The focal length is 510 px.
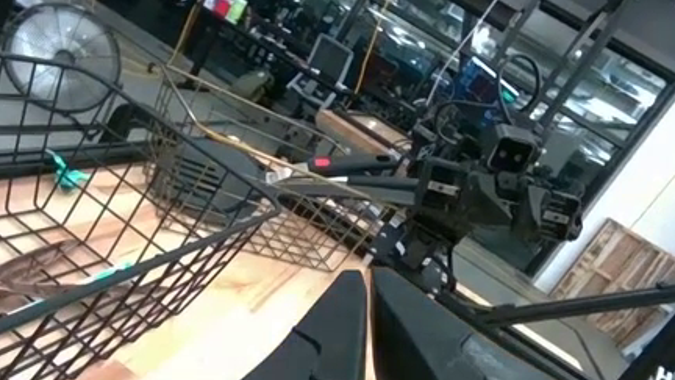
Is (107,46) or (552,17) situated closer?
(107,46)

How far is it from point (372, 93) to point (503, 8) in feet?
4.565

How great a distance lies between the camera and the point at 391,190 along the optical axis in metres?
0.640

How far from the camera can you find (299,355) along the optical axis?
0.219 ft

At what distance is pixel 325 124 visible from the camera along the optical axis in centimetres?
210.0

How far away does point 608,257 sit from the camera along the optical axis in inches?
186.31

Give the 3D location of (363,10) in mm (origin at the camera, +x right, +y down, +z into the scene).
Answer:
(237, -1670, 4758)

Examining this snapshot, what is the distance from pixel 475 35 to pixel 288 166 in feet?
14.597

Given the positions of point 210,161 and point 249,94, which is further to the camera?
point 249,94

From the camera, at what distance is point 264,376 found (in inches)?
2.44

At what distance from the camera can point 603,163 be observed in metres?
4.661

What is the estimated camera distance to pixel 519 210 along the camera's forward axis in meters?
0.576

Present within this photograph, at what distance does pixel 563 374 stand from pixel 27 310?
2.527 feet

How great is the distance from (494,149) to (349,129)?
149.2 centimetres

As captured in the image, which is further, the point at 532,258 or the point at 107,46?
the point at 532,258

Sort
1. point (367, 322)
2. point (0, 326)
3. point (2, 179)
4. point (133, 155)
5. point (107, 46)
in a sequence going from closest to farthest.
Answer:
point (367, 322) → point (0, 326) → point (2, 179) → point (133, 155) → point (107, 46)

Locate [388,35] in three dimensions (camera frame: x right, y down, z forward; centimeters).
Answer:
(47.0, -143.9, 476.8)

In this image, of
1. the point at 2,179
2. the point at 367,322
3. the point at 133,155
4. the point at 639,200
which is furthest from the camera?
the point at 639,200

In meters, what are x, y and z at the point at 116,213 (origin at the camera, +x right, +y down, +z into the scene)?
(-0.208, 0.022, 0.469)

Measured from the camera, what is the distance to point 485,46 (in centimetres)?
469.1

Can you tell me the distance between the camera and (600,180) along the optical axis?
4.678 m

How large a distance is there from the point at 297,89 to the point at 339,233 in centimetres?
413.1

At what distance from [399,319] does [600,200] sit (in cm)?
518.3
